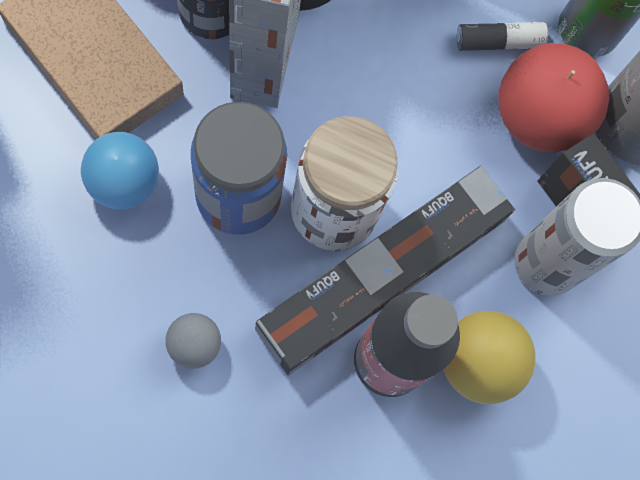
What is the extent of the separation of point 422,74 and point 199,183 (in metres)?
0.230

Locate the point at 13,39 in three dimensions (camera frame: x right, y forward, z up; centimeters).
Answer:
(-24.0, 79.7, 15.7)

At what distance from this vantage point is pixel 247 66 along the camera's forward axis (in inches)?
28.95

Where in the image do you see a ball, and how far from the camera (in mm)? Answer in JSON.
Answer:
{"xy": [119, 170], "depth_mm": 719}

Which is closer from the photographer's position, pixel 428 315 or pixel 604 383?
pixel 428 315

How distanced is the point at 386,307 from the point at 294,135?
0.206 meters

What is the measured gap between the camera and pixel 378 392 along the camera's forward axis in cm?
73.9

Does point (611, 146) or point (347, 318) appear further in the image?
point (611, 146)

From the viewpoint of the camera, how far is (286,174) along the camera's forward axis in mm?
787

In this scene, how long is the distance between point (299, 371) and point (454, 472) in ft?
0.441

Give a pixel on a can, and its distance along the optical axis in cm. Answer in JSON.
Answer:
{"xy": [579, 237], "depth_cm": 65.3}

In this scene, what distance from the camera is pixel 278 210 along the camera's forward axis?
77.9 cm

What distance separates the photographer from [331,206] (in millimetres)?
677

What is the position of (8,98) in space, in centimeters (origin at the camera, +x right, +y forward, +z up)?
(-24.0, 78.4, 10.9)

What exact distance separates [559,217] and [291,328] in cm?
20.0

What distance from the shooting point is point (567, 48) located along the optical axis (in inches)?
29.85

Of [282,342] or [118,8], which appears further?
[118,8]

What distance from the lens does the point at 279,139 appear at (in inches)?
26.41

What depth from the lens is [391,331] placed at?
625 mm
